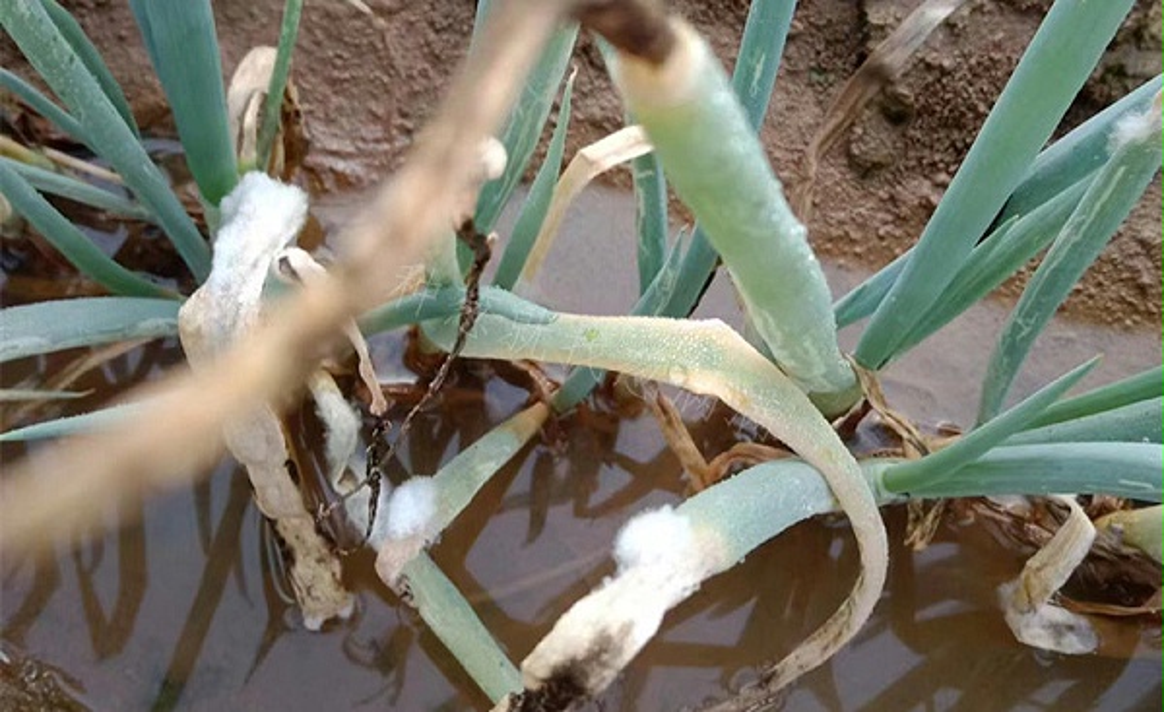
<question>The bluish green leaf at (x=1071, y=255) is how far from the camera?</question>
<answer>It's roughly 50.4 cm from the lens.</answer>
<question>What's the range from the camera to the hollow onion stalk at (x=740, y=208)?</question>
<answer>Roughly 36.8 cm.</answer>
<question>How far apart are the hollow onion stalk at (x=740, y=208) and the fuzzy white mycelium at (x=627, y=600) in real space, point to point?</question>
<answer>Around 10.3 cm, point to point.</answer>
